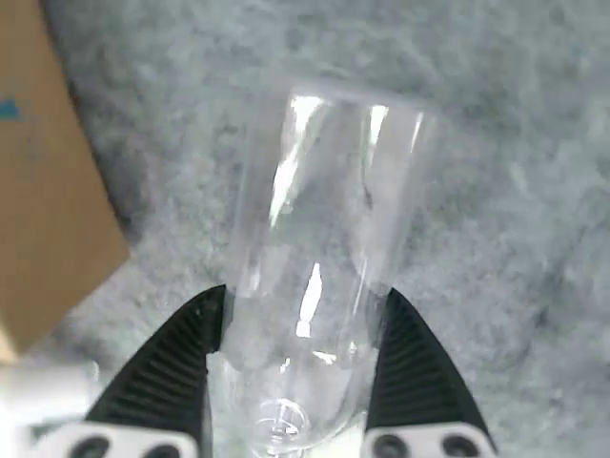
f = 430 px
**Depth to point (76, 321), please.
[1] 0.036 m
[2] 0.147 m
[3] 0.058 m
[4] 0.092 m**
[2]

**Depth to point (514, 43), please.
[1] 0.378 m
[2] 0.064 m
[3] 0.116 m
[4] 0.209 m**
[3]

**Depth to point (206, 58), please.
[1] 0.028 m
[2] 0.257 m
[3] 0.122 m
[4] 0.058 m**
[3]

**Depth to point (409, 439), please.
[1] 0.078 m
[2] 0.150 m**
[1]

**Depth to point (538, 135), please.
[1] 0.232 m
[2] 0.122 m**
[2]

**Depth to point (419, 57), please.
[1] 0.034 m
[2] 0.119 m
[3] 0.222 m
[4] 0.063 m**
[2]

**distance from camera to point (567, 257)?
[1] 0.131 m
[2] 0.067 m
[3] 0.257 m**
[1]

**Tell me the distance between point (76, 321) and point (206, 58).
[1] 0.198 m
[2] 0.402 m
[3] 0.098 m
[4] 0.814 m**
[3]

